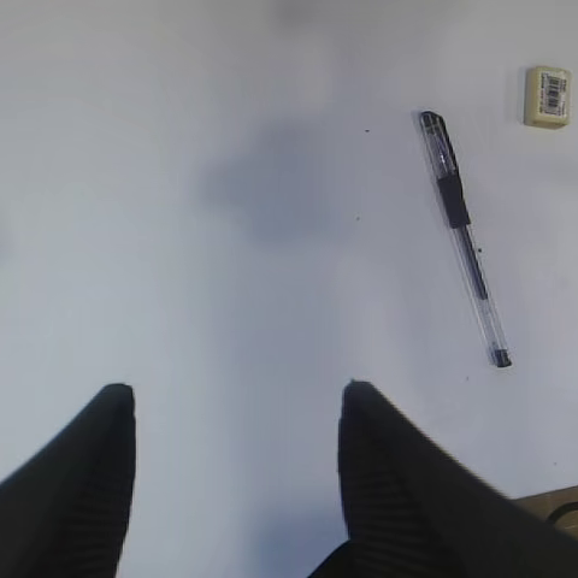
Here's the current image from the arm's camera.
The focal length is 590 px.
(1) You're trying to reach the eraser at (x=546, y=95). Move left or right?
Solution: right
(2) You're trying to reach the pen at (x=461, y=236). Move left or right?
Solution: right
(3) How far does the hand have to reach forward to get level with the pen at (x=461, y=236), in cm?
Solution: 22.7 centimeters
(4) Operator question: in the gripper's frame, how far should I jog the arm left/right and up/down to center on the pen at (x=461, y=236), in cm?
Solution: right by 13.1 centimeters, down by 3.3 centimeters
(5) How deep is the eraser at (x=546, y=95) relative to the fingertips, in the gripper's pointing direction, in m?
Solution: 0.259 meters
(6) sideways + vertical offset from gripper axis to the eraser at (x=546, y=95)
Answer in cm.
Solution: right by 18.0 centimeters, up by 4.2 centimeters
